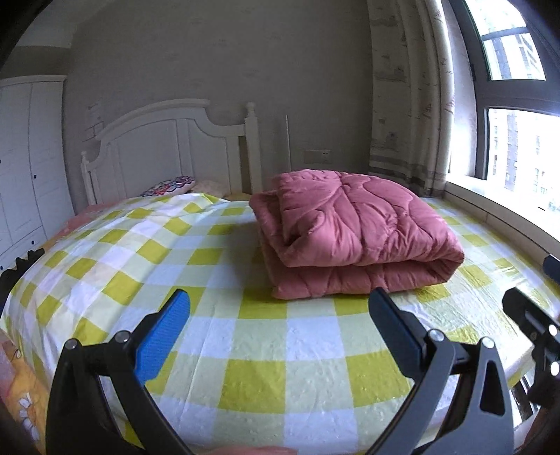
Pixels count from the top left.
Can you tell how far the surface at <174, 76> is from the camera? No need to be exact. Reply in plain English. Along the camera's viewing axis, the surface at <174, 76> is 1.06 m out.
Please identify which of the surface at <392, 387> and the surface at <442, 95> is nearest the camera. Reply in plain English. In the comparison between the surface at <392, 387> and the surface at <442, 95>, the closer to the camera is the surface at <392, 387>.
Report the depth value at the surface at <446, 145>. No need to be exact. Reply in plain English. The camera's distance to the surface at <446, 145> comes out to 0.54 m.
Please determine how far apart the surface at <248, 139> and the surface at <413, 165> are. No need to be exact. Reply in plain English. Between the surface at <248, 139> and the surface at <413, 165>, the distance is 0.92 m.
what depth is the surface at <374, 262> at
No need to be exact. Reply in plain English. From where the picture was taken, the surface at <374, 262> is about 0.22 m away.
